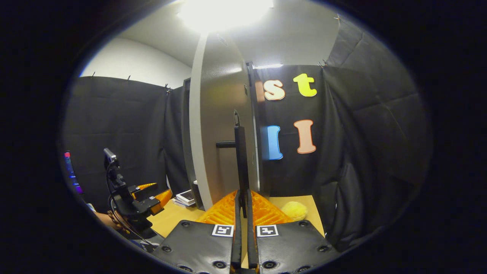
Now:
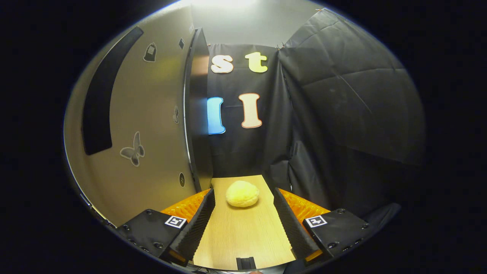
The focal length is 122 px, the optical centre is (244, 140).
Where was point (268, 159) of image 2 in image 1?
[319, 180]
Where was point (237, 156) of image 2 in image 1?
[292, 182]
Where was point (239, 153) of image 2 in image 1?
[295, 179]
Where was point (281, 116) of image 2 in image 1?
[333, 140]
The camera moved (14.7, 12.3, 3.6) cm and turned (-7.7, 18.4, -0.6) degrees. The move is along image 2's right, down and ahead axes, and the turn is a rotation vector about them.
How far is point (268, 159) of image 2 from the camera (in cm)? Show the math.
Same point in image 1: (319, 180)
Lens distortion: too large to triangulate
Estimated depth ≈ 113.6 cm
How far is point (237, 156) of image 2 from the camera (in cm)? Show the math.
Same point in image 1: (292, 182)
Lens distortion: too large to triangulate
Estimated depth ≈ 104.8 cm
